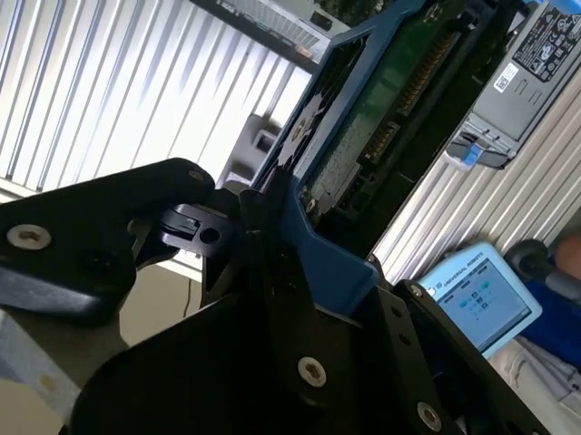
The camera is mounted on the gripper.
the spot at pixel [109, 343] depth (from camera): 2.6 in.
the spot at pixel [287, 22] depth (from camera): 12.8 in.
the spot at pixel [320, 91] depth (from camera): 7.1 in.
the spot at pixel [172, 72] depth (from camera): 18.7 in.
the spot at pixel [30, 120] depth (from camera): 18.9 in.
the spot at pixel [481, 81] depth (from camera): 4.3 in.
